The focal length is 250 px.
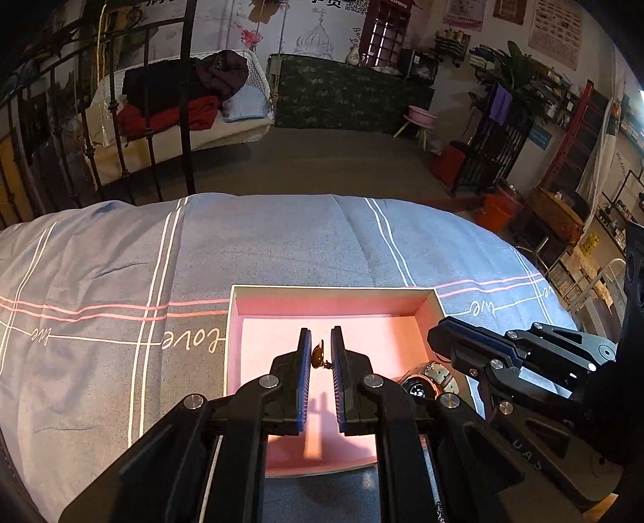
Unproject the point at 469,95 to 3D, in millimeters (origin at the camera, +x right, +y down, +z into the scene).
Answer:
(1411, -1673, 1583)

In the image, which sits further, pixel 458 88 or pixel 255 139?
pixel 458 88

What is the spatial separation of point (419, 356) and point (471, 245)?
257 millimetres

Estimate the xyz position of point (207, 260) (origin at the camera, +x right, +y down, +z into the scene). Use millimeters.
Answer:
(-137, -12, 274)

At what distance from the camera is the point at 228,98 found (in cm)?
109.7

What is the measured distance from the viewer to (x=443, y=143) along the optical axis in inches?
95.19

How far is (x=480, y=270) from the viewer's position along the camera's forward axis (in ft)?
1.123

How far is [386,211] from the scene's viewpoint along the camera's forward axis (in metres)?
0.394

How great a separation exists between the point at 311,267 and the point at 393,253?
0.119 metres

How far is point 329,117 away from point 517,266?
7.591ft

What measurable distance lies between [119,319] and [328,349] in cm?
23.7

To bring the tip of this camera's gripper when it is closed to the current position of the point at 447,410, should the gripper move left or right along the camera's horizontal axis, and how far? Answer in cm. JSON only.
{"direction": "right", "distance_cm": 3.9}

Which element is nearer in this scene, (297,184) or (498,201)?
(297,184)

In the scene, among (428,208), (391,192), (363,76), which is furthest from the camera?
(363,76)

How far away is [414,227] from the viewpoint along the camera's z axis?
1.234 ft

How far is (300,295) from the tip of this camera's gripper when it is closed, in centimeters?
9.0

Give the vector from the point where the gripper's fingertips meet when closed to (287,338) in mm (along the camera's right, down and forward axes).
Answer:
(-32, 29, 98)

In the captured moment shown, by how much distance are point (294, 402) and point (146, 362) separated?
209mm

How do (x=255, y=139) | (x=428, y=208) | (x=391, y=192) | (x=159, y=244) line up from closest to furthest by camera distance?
(x=159, y=244), (x=428, y=208), (x=255, y=139), (x=391, y=192)

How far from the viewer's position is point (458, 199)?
1.678 m

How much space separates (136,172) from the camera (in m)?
1.037

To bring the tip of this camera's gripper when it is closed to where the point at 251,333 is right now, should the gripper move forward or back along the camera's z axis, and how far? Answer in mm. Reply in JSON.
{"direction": "forward", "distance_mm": 93}

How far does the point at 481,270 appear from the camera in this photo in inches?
13.55

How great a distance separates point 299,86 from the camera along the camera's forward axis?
176.2 cm

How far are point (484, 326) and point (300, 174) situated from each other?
143.2 cm

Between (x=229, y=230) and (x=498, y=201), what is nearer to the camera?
(x=229, y=230)

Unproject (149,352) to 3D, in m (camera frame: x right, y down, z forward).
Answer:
(-0.175, 0.083, 0.197)
